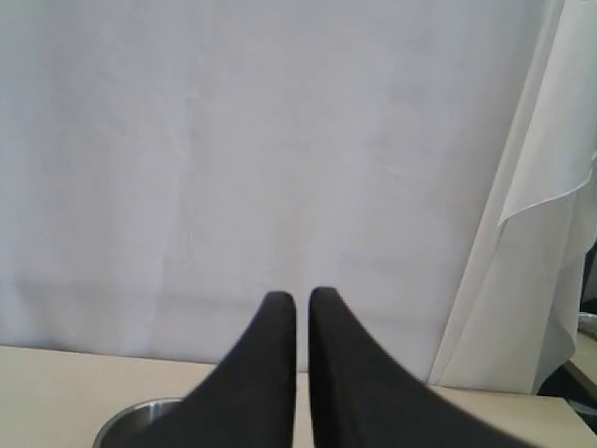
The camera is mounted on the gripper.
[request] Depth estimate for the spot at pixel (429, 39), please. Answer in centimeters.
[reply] 76.4 cm
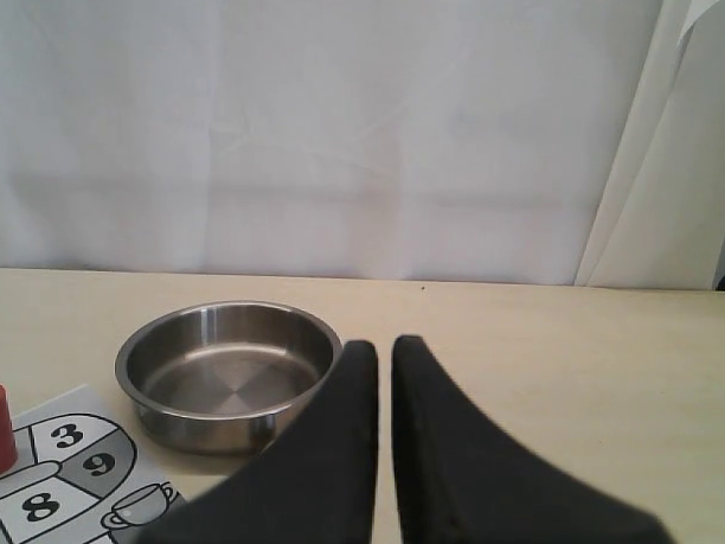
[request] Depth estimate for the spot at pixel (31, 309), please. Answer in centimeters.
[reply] 62.0 cm
